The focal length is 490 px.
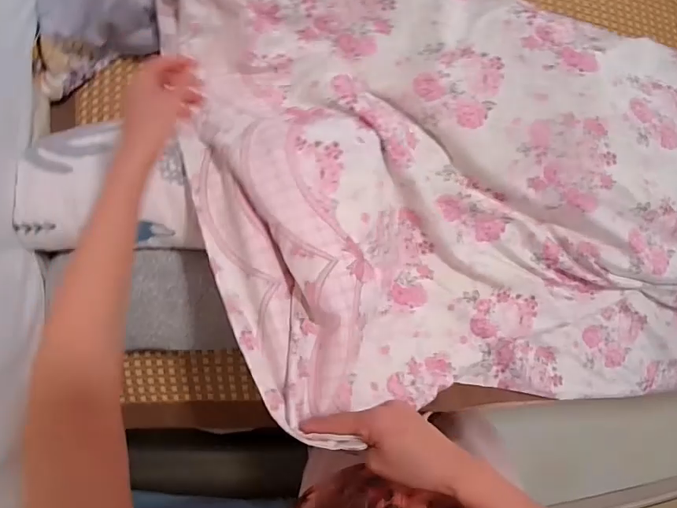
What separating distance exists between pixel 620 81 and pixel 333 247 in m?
0.487

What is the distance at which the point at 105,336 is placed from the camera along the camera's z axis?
308 millimetres

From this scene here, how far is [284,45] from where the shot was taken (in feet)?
2.026

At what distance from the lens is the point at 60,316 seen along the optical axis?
29.4 centimetres

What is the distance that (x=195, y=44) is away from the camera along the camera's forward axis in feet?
1.864

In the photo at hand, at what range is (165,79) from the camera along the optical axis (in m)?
0.422

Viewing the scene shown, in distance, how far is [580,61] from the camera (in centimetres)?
58.0

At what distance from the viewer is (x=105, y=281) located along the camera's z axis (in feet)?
1.072

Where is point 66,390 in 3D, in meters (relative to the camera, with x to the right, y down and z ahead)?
(-0.174, 0.082, 0.265)

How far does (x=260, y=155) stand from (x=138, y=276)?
0.227 meters

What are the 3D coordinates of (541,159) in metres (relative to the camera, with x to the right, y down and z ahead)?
(0.279, -0.137, 0.624)

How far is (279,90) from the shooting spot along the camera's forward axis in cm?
60.1

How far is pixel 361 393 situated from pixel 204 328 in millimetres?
218

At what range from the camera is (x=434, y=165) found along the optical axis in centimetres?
65.2

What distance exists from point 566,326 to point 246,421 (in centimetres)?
51.5

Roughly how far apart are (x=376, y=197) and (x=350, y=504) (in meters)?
0.339

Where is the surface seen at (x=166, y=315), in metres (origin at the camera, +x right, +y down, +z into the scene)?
(-0.217, 0.073, 0.581)

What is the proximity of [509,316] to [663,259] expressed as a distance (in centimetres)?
28.3
